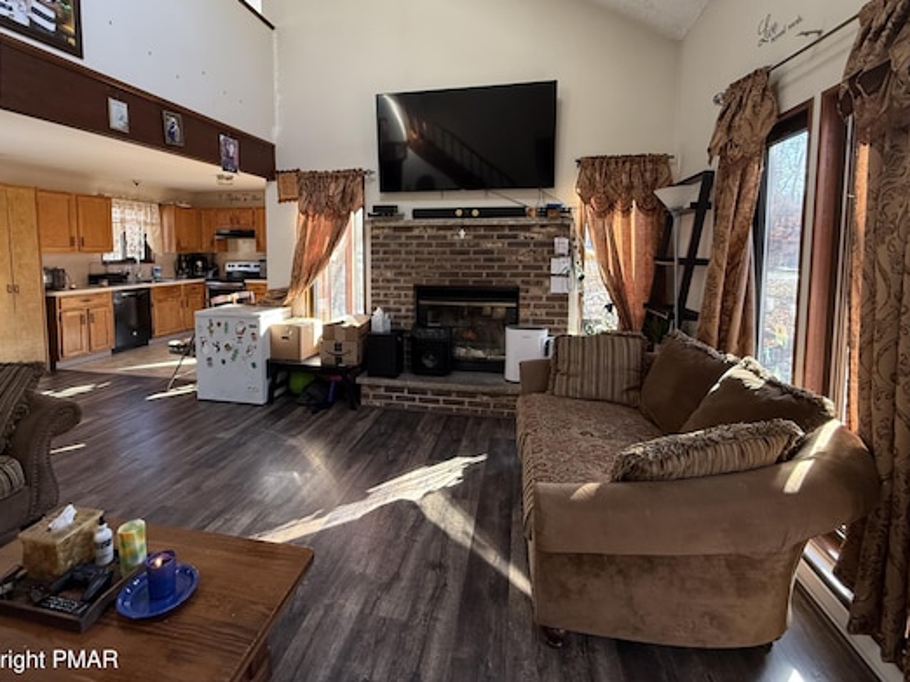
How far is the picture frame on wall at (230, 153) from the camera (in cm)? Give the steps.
Edge pixels: (228, 135), (230, 173)
Physical size across the view: about 32.1 cm
Size in the image = sqrt((230 - 228)^2 + (173 - 135)^2) = 38 px
Focal length: about 470 px
Distance = focal length * physical size / size in the image = 470 * 32.1 / 38 = 397.0 cm
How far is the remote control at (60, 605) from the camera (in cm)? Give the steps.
Edge pixels: (40, 602), (86, 609)
Physical size across the view: about 12.4 cm
Size in the image = sqrt((86 - 40)^2 + (609 - 602)^2) = 47 px
Distance = focal length * physical size / size in the image = 470 * 12.4 / 47 = 124.0 cm
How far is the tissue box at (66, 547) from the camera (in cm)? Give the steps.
Edge pixels: (20, 561), (103, 513)
Physical size across the view: about 28.0 cm
Size in the image = sqrt((103 - 20)^2 + (561 - 513)^2) = 96 px
Distance = focal length * physical size / size in the image = 470 * 28.0 / 96 = 137.1 cm
